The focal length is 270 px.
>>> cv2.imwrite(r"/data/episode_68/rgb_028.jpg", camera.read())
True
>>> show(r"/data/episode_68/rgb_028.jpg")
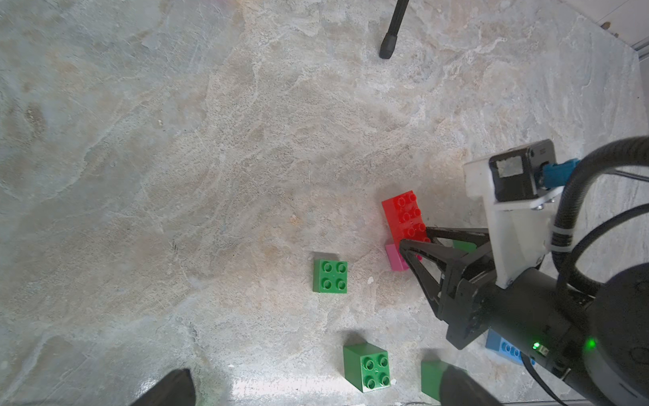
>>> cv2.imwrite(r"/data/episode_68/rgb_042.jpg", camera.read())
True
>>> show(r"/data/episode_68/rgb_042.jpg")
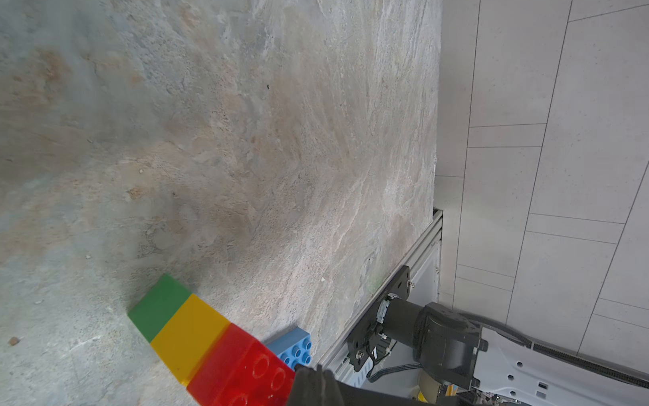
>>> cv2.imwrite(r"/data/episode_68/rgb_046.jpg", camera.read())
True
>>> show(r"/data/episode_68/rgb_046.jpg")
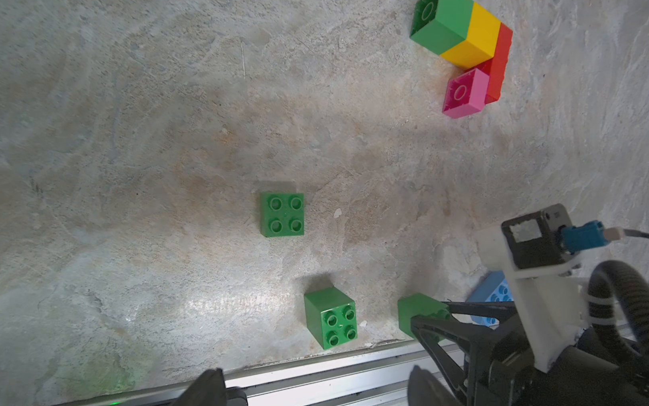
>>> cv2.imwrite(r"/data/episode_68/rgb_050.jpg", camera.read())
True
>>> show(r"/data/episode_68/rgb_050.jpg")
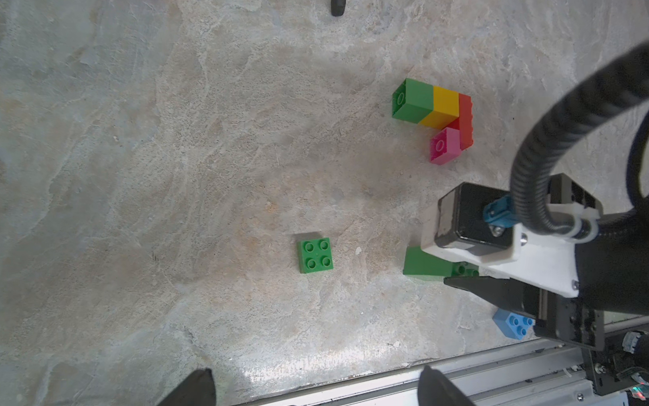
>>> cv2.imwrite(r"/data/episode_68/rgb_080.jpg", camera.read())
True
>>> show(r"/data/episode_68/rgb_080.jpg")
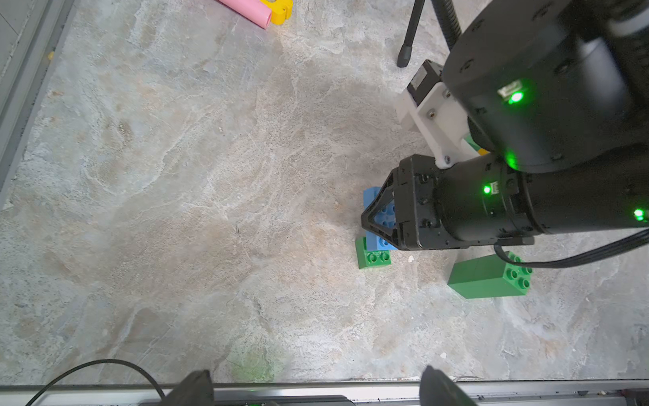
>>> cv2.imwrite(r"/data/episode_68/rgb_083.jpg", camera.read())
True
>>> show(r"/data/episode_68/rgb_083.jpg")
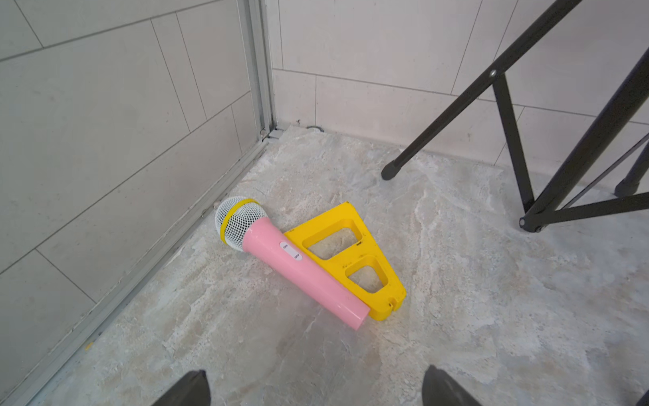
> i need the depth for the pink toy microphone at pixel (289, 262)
The pink toy microphone at pixel (289, 262) lies at roughly 236 millimetres from the camera.
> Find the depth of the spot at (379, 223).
The z-distance from the camera to the spot at (379, 223) is 310 millimetres.
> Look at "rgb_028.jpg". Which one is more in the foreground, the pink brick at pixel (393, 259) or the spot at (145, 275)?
Between the pink brick at pixel (393, 259) and the spot at (145, 275), the lens is nearest to the spot at (145, 275).
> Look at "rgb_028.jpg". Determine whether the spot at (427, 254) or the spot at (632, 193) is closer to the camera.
Depth-wise, of the spot at (427, 254) and the spot at (632, 193), the nearer is the spot at (427, 254).
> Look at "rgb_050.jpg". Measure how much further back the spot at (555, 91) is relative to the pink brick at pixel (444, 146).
The difference in camera distance, the spot at (555, 91) minus the pink brick at pixel (444, 146), is 114 millimetres.
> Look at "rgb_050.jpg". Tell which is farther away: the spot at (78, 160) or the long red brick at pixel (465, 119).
Between the spot at (78, 160) and the long red brick at pixel (465, 119), the one lying at greater depth is the long red brick at pixel (465, 119).
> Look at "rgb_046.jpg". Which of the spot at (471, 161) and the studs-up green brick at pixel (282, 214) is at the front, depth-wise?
Between the spot at (471, 161) and the studs-up green brick at pixel (282, 214), the one more in the foreground is the studs-up green brick at pixel (282, 214).
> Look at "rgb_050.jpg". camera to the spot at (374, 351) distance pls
The spot at (374, 351) has a depth from the camera of 284 millimetres.
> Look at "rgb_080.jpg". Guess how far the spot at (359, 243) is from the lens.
The scene depth at the spot at (359, 243) is 304 millimetres.
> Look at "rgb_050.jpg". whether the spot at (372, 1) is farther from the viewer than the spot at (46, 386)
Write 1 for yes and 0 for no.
1
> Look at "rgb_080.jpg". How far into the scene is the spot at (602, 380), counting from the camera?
By my estimate, the spot at (602, 380) is 359 millimetres from the camera.
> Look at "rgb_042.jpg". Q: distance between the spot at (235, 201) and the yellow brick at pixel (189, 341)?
The yellow brick at pixel (189, 341) lies at a distance from the spot at (235, 201) of about 102 millimetres.
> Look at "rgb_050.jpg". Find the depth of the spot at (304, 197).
Looking through the camera, the spot at (304, 197) is about 296 millimetres away.
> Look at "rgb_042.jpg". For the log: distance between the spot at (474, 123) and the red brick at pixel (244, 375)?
The spot at (474, 123) and the red brick at pixel (244, 375) are 614 millimetres apart.
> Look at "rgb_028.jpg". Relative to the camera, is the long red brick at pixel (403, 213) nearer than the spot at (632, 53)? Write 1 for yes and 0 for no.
1
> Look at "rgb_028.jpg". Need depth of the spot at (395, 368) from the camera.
The scene depth at the spot at (395, 368) is 292 millimetres.
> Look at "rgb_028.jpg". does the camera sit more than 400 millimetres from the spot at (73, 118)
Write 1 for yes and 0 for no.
0
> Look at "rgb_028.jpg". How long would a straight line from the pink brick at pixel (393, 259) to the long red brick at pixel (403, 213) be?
The distance separating the pink brick at pixel (393, 259) and the long red brick at pixel (403, 213) is roughly 51 millimetres.
